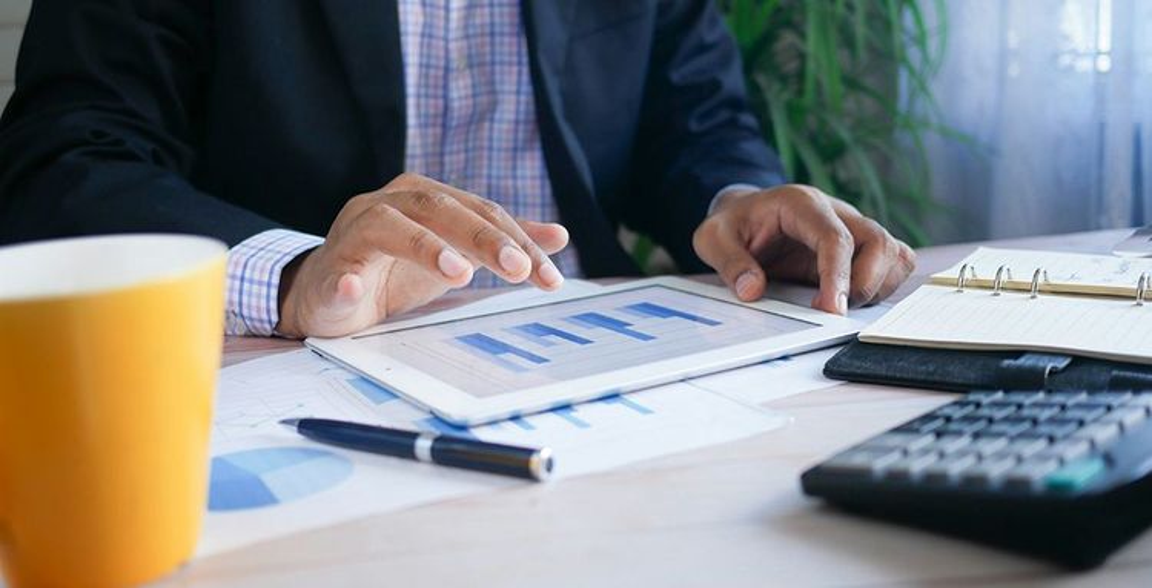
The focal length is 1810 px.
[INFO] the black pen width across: 1.1 cm
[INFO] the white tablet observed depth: 89.1 cm
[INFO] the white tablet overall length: 27.0 cm
